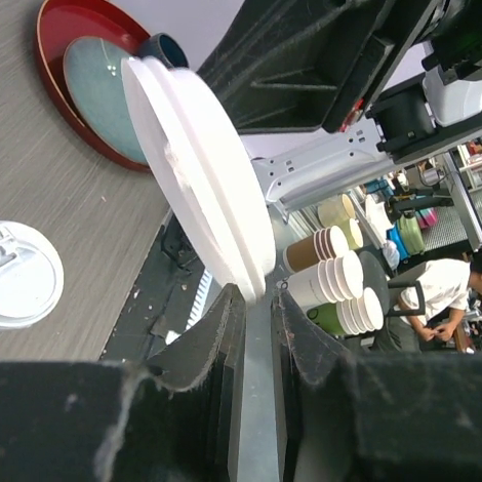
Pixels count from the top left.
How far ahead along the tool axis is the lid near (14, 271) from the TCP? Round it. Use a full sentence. Depth-wise, along the approach, the lid near (14, 271) lies in front of the fingers by 4 inches.
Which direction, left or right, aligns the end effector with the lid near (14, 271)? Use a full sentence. To line up with the lid near (14, 271), the gripper must shift left.
